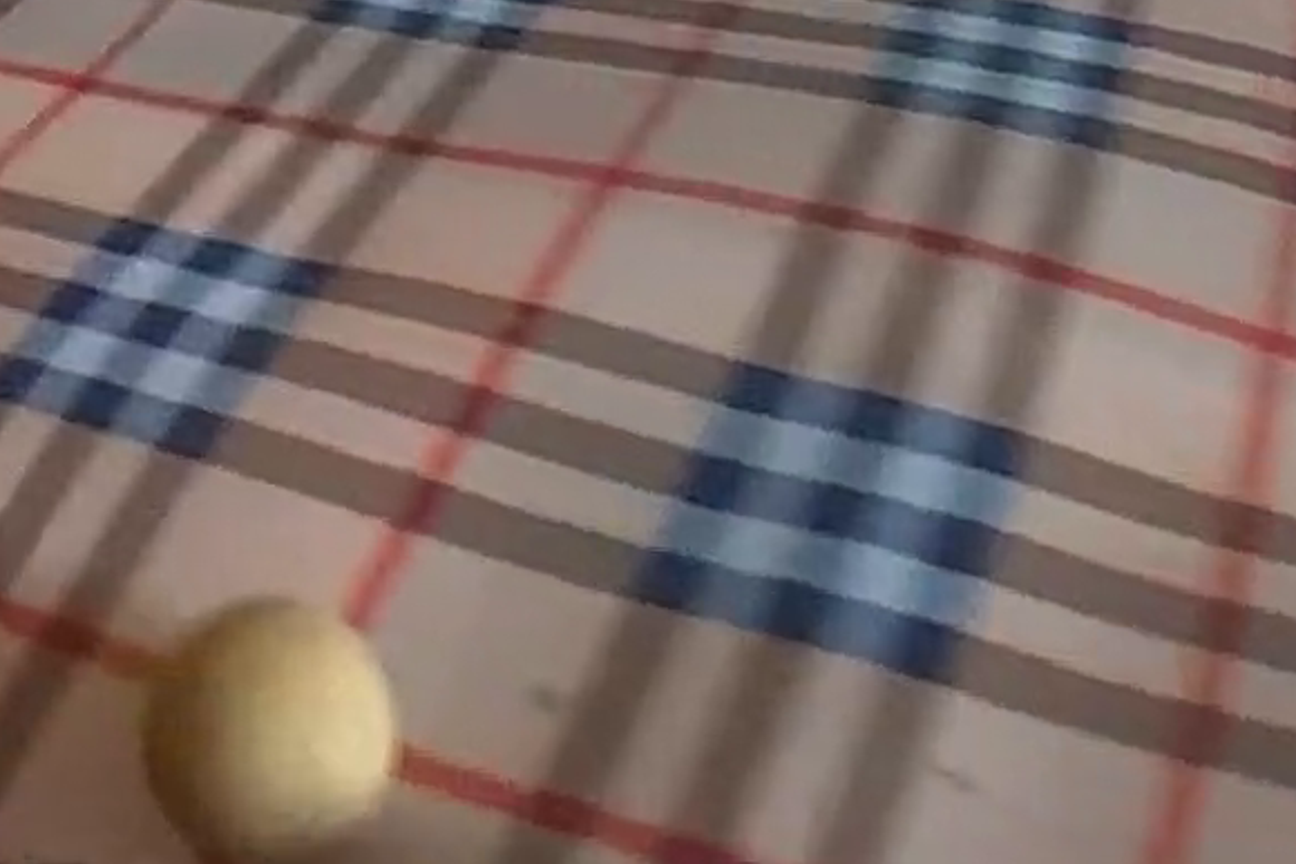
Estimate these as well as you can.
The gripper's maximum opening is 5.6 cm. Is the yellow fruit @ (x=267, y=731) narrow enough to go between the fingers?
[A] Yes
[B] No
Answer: [A]
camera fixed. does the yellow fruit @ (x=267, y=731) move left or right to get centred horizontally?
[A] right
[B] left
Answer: [A]
